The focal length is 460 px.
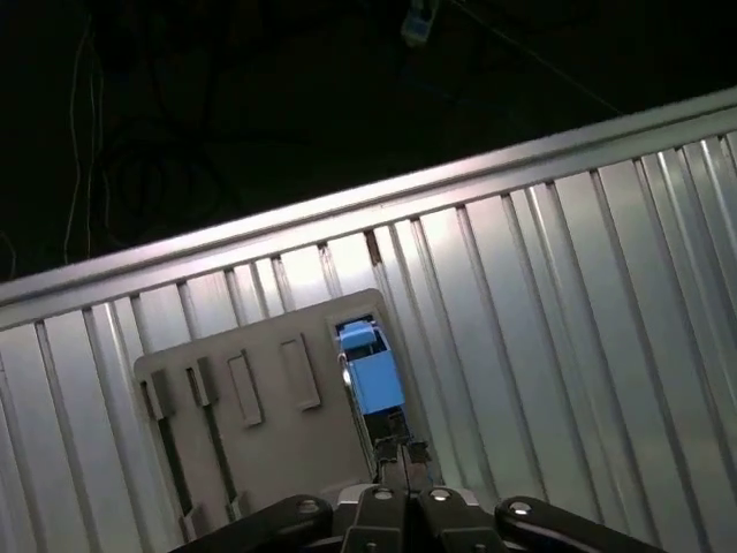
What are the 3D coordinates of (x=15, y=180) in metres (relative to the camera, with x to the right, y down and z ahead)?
(-0.954, -0.276, 1.218)

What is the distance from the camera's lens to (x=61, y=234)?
1.214 m

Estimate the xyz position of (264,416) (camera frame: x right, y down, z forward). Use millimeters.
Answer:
(-82, 105, 356)

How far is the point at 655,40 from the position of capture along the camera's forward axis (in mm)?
1251

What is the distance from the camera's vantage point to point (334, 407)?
35.9cm

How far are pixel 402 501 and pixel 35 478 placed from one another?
1.256ft

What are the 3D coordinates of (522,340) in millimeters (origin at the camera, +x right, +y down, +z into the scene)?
(128, 48, 377)

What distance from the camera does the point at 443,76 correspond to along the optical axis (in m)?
1.223

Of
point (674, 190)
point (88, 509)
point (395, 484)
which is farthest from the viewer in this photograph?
point (674, 190)

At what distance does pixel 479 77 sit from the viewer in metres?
1.227

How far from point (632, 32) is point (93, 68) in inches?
58.16

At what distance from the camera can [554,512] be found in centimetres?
10.8

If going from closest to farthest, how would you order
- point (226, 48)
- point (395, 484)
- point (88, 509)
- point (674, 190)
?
point (395, 484), point (88, 509), point (674, 190), point (226, 48)

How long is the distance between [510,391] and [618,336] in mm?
103

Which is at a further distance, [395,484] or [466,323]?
[466,323]

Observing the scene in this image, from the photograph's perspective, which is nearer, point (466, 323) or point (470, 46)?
point (466, 323)

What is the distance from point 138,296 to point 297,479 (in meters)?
0.196

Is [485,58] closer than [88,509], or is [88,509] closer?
[88,509]

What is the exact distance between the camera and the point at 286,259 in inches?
14.74

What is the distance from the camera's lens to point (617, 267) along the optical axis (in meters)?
0.382

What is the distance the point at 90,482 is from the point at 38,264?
110.5cm

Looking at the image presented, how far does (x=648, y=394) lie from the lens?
0.378 m

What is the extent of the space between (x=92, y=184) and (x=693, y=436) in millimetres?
1370
